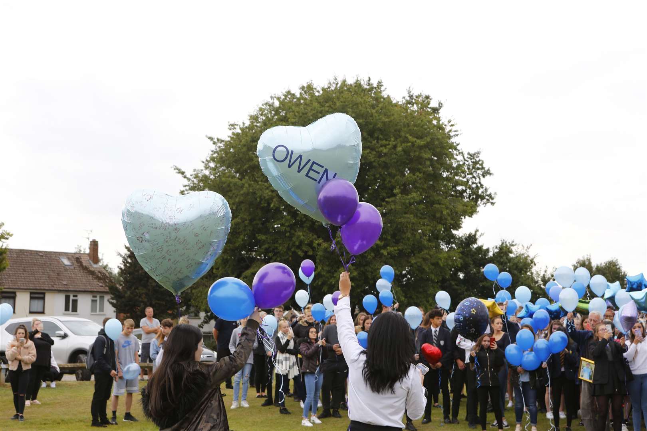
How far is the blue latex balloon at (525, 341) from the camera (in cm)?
911.7
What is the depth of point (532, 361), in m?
9.09
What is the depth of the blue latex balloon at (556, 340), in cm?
921.9
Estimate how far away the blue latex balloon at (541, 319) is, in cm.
975.0
